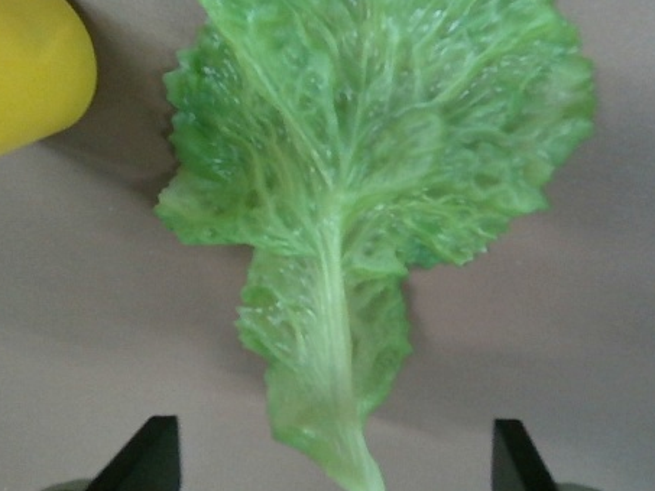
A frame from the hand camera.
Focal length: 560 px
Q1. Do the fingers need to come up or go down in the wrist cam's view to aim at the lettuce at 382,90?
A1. Up.

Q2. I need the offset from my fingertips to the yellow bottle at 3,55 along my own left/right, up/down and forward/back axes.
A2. 7.4 cm to the left, 10.3 cm up, 2.6 cm back.

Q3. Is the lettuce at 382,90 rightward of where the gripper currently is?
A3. Yes.

